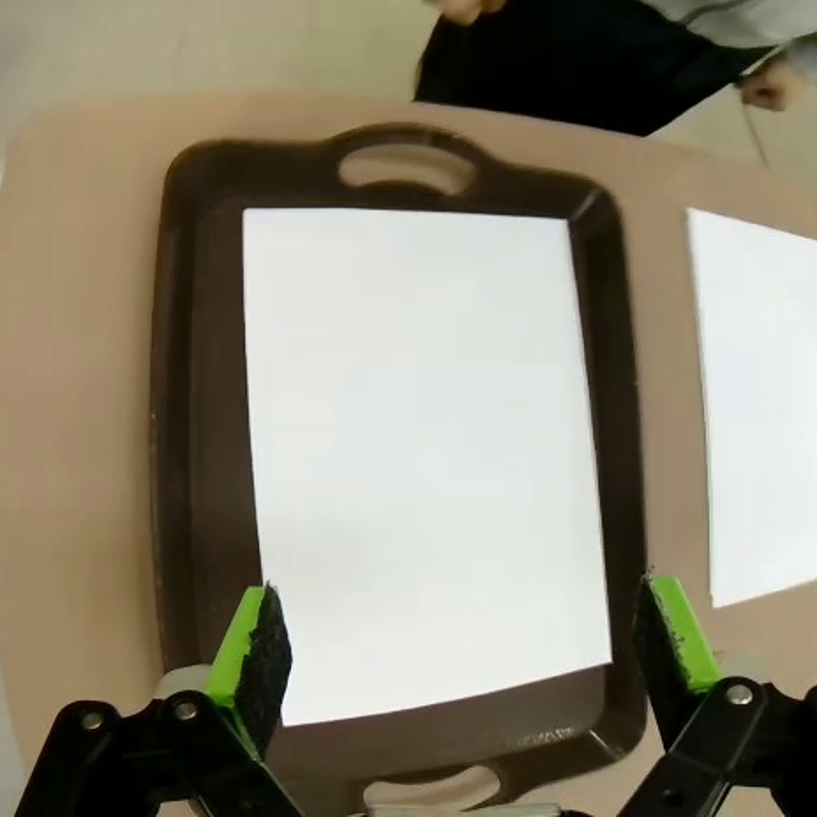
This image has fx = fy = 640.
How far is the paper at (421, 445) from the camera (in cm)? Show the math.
Real size: about 29.8 cm
Opposite edges: (401, 213), (444, 701)
Size in pixels = sqrt((444 - 401)^2 + (701 - 213)^2) = 490 px
Depth = focal length * real size / size in pixels = 640 * 29.8 / 490 = 38.9 cm
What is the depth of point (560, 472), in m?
0.393
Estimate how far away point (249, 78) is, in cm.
127.1
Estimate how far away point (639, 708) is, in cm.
37.1
